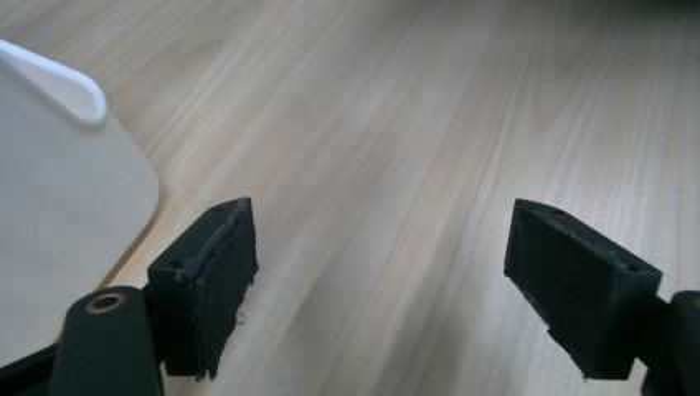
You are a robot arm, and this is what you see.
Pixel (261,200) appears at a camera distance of 149 millimeters.
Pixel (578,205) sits 142 millimeters from the camera.
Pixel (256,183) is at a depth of 153 millimeters.
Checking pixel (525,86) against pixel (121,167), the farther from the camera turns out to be pixel (525,86).
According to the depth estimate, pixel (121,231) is 126 millimeters from the camera.
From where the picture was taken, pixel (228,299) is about 79 millimeters away.
